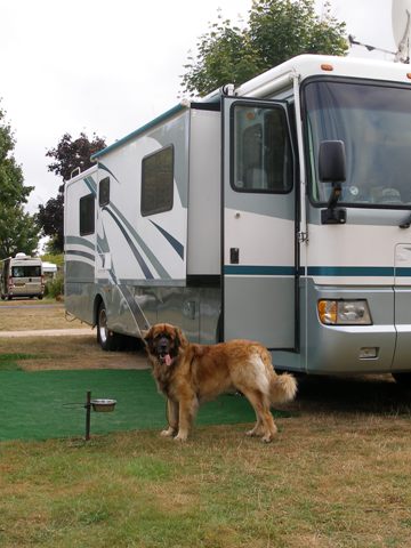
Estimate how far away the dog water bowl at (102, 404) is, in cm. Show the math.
Endpoints: (90, 403), (117, 403)
Real size ≈ 20.8 cm
Apparent size = 117 − 90 = 27 px
Focal length ≈ 790 px
Distance from the camera = focal length × real size / apparent size = 790 × 20.8 / 27 = 608.6 cm
